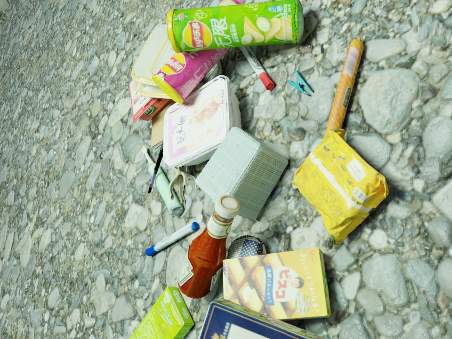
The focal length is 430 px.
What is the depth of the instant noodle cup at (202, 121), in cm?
79.5
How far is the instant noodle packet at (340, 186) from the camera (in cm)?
57.4
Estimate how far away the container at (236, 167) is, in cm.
67.7
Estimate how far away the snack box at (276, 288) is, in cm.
58.1
